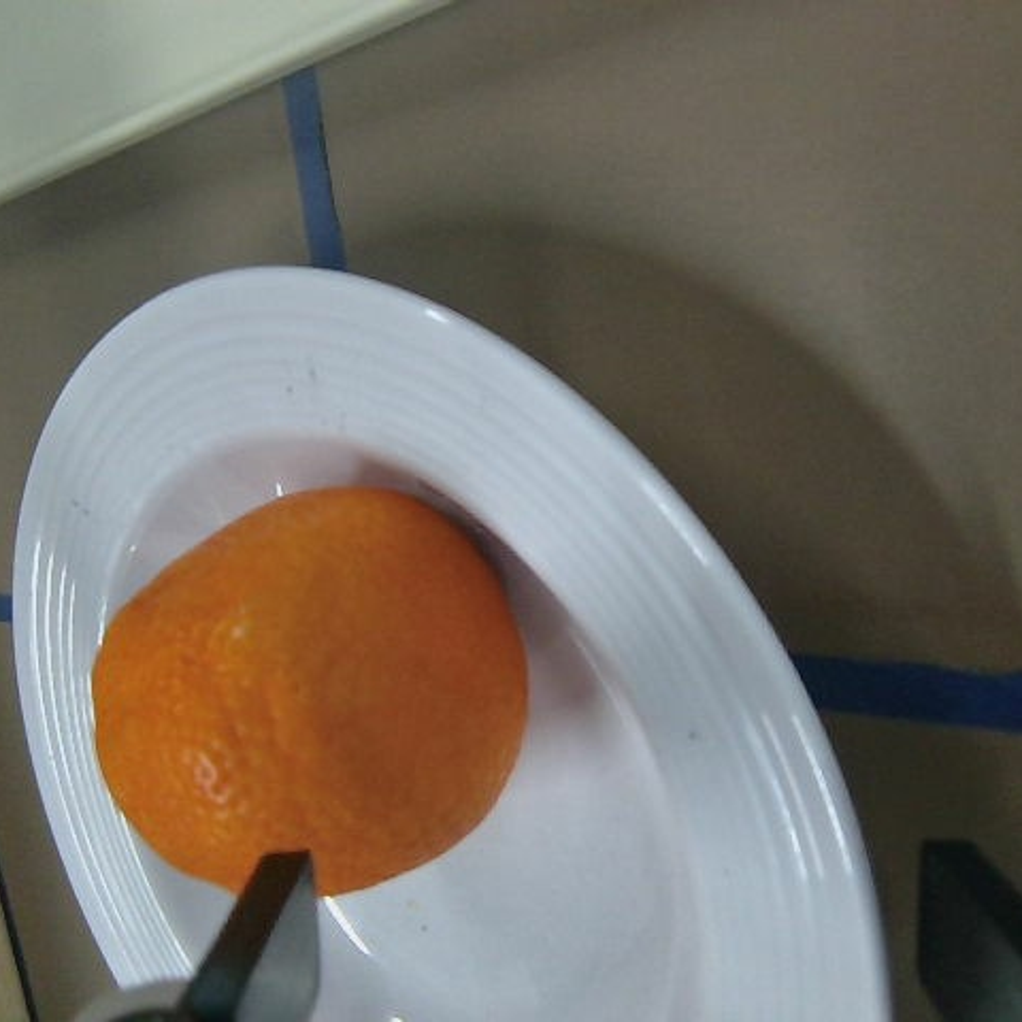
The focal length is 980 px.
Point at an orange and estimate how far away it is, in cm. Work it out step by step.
Position in the image: (309, 686)
Edge pixels: (116, 798), (507, 602)
Apparent span = sqrt((507 - 116)**2 + (798 - 602)**2) = 437 px
Actual span ~ 7.2 cm
Distance from the camera = focal length * actual span / apparent span = 980 * 7.2 / 437 = 16.1 cm
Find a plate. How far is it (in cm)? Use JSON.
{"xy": [650, 820], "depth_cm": 18.0}
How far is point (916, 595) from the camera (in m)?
0.151
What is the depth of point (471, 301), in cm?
18.8
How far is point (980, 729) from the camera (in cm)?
15.0
